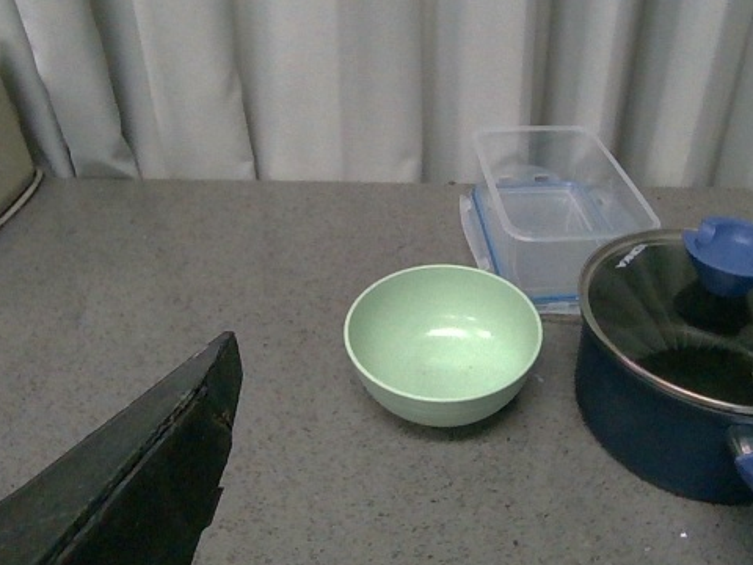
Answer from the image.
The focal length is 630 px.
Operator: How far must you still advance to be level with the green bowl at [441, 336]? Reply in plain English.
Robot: About 28.9 centimeters.
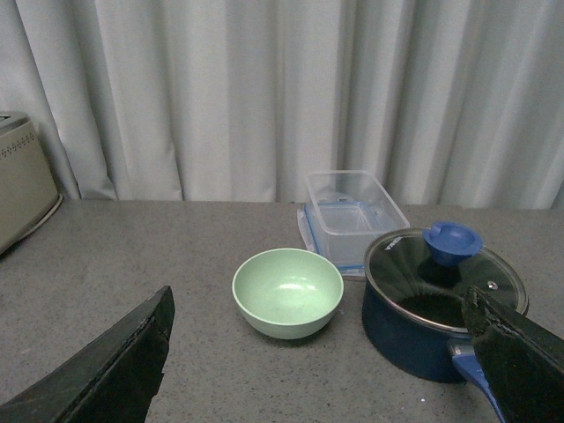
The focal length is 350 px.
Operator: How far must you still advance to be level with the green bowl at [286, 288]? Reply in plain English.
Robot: About 28.8 centimeters.
